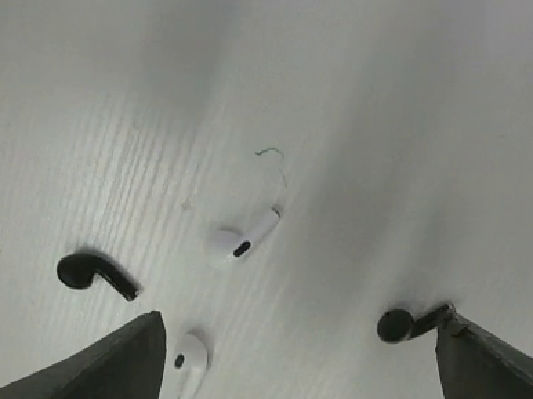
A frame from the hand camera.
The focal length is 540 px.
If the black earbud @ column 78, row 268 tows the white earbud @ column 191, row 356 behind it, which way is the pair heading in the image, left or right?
left
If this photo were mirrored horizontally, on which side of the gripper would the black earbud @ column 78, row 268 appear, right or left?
right
